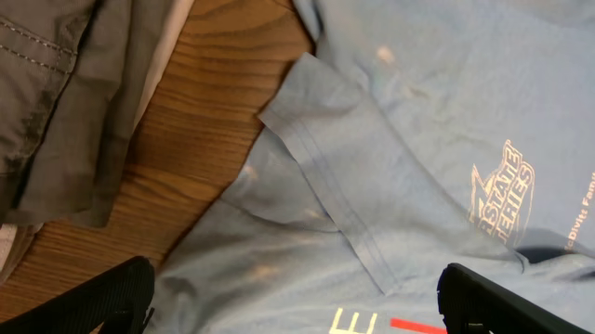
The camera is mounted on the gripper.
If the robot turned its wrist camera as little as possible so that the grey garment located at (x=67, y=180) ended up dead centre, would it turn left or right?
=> left
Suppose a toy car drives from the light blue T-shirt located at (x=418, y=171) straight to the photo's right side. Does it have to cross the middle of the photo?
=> no
